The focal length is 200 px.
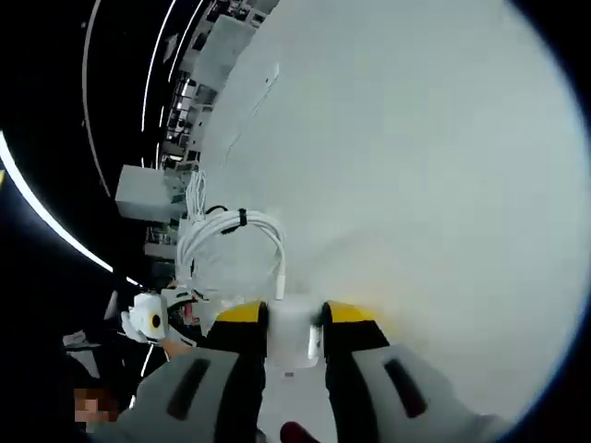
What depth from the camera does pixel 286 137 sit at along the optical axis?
0.197 metres

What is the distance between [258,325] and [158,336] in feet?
0.611

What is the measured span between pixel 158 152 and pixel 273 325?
18.933 feet

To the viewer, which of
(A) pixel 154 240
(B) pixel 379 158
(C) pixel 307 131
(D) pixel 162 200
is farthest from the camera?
(A) pixel 154 240

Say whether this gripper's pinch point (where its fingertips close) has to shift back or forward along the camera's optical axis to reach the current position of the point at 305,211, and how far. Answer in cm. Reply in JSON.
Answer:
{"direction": "forward", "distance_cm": 3.4}

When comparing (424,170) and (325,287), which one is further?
(325,287)

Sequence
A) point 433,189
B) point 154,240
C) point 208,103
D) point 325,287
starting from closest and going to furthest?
1. point 433,189
2. point 325,287
3. point 208,103
4. point 154,240

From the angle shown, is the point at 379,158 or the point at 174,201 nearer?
the point at 379,158

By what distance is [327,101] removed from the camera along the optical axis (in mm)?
148

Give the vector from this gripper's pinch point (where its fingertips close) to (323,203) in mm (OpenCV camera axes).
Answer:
(10, -67, 17)

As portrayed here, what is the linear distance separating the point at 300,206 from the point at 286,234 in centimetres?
3.1

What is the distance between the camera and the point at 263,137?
24.6 centimetres

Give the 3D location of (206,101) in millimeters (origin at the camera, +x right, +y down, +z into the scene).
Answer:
(-1166, -1546, 2030)

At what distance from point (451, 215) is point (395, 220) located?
0.032 meters

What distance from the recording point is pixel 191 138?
2557mm

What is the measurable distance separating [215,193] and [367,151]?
0.417 metres

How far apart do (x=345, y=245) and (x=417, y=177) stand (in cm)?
6.3

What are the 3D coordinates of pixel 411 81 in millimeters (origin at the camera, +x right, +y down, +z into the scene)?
(75, -88, 84)

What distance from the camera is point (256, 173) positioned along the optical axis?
253 mm

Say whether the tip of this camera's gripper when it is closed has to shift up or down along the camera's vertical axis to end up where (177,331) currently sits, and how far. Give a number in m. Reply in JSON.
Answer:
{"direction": "down", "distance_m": 0.090}

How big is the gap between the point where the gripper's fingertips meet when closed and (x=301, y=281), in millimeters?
30

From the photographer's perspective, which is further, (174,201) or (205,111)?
(174,201)

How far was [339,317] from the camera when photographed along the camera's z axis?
88mm

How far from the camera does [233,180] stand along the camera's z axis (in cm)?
33.7

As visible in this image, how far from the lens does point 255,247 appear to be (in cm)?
22.8

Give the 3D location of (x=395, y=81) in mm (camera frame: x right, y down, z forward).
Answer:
(68, -93, 94)

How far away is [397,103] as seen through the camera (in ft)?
0.311
